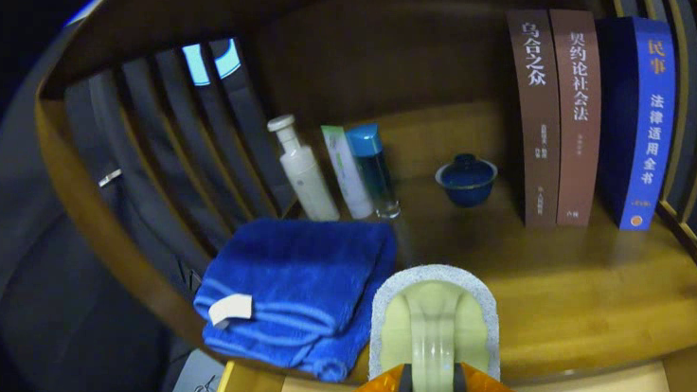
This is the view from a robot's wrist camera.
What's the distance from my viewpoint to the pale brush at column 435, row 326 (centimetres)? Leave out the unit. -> 12.4
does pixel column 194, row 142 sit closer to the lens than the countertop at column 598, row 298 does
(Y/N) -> N
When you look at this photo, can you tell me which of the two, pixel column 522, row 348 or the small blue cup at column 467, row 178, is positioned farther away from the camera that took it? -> small blue cup at column 467, row 178
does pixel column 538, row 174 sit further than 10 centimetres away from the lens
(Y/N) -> Y
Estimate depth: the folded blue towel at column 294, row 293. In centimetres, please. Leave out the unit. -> 24.7
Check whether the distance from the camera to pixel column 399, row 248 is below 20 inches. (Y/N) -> Y
